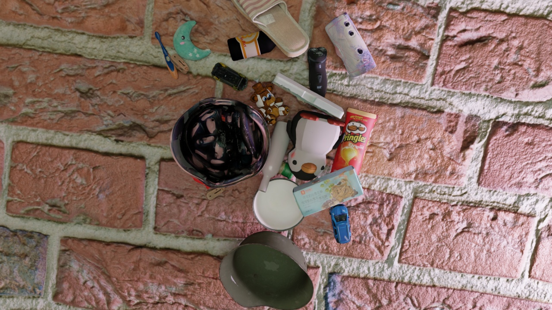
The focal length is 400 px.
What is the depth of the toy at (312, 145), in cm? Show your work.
Edges: (308, 110), (308, 180)
Physical size across the view ≈ 19.1 cm
Apparent size = 180 - 110 = 70 px
Depth = focal length · physical size / apparent size = 400 · 19.1 / 70 = 109.1 cm
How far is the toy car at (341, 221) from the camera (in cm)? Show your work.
Edges: (337, 204), (344, 243)
Physical size across the view ≈ 11.5 cm
Apparent size = √((344 - 337)² + (243 - 204)²) = 40 px
Depth = focal length · physical size / apparent size = 400 · 11.5 / 40 = 115.0 cm
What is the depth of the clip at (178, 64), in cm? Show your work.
Edges: (172, 53), (187, 73)
Physical size across the view ≈ 6.6 cm
Apparent size = √((187 - 172)² + (73 - 53)²) = 25 px
Depth = focal length · physical size / apparent size = 400 · 6.6 / 25 = 105.6 cm
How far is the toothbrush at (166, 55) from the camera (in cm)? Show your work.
Edges: (154, 33), (177, 78)
Physical size across the view ≈ 13.8 cm
Apparent size = √((177 - 154)² + (78 - 33)²) = 51 px
Depth = focal length · physical size / apparent size = 400 · 13.8 / 51 = 108.2 cm
